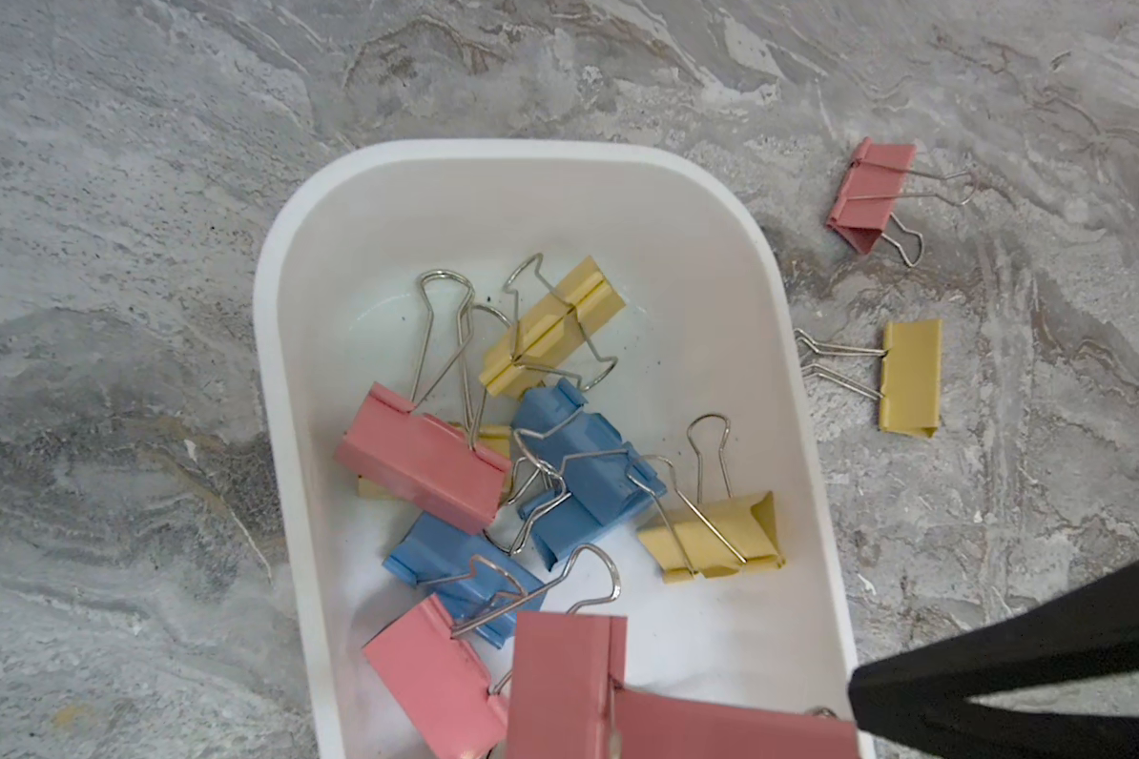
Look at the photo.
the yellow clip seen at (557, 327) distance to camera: 20.1cm
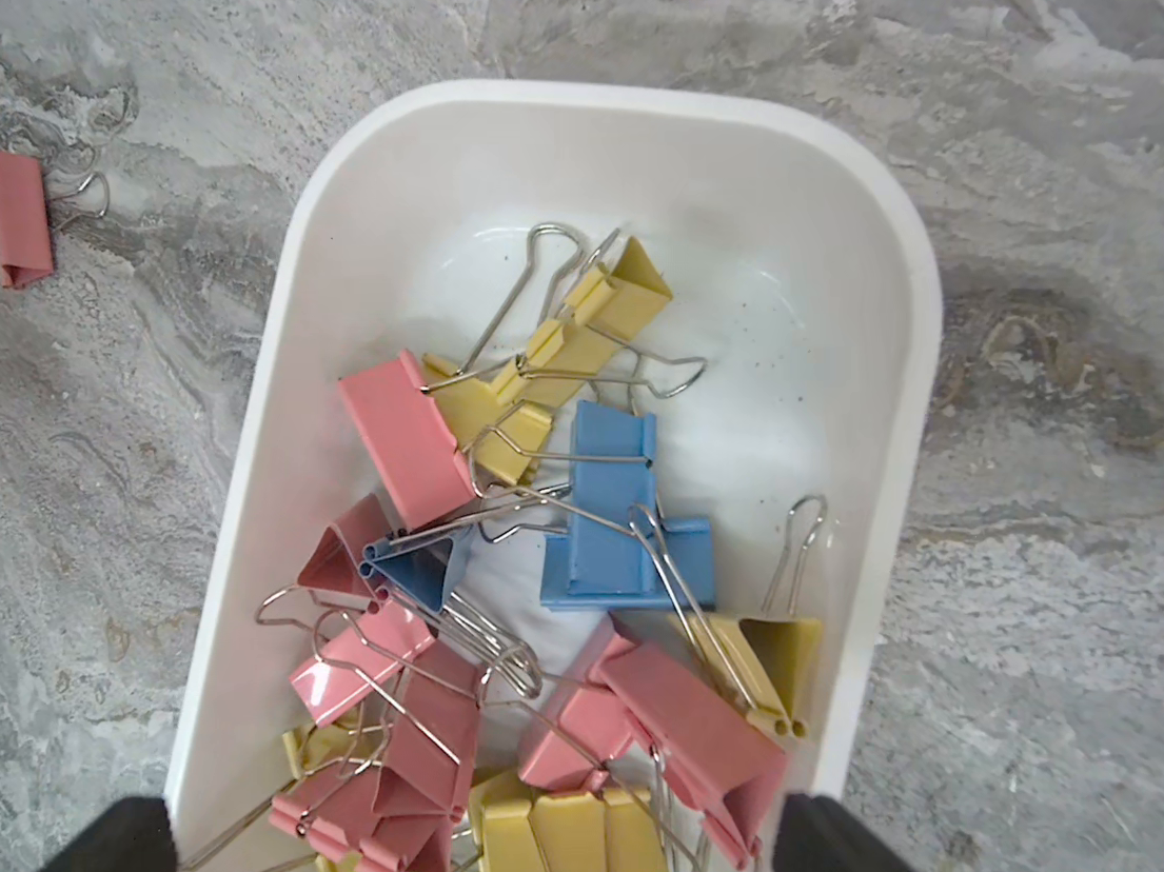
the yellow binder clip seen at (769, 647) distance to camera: 17.8cm
